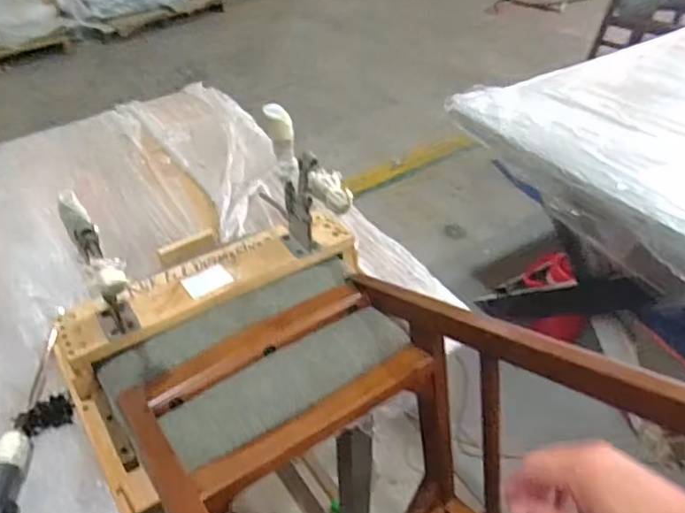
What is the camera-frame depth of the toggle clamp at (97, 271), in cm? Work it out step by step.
Edge pixels: (69, 190), (127, 333)
Actual size across the line of sight ≈ 21.0 cm
Apparent size = √((127 − 69)² + (333 − 190)²) = 154 px
Focal length ≈ 570 px
Distance from the camera = focal length × actual size ÷ apparent size = 570 × 21.0 ÷ 154 = 77.7 cm
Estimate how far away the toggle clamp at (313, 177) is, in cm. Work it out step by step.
Edge pixels: (277, 103), (310, 251)
Actual size across the line of sight ≈ 24.0 cm
Apparent size = √((310 − 277)² + (251 − 103)²) = 152 px
Distance from the camera = focal length × actual size ÷ apparent size = 570 × 24.0 ÷ 152 = 90.0 cm
